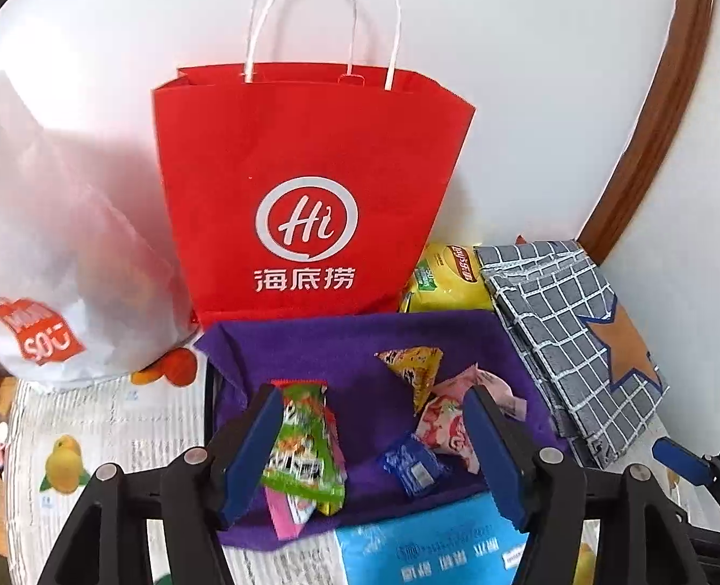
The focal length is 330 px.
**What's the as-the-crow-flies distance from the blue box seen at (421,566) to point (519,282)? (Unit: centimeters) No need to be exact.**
The vector from the blue box seen at (421,566) to point (519,282) has a length of 38 cm.

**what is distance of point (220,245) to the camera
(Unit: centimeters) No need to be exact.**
From where the picture was taken, point (220,245) is about 26 cm away.

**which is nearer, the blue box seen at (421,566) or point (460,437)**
Between the blue box seen at (421,566) and point (460,437), the one more in the foreground is the blue box seen at (421,566).

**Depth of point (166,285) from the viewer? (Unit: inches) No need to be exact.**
Relative to the camera, point (166,285) sits at a depth of 12 in.

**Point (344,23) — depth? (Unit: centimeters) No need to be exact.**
In camera coordinates, point (344,23) has a depth of 23 cm.

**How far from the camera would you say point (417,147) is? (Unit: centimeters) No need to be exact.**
From the viewpoint of this photo, point (417,147) is 23 cm away.

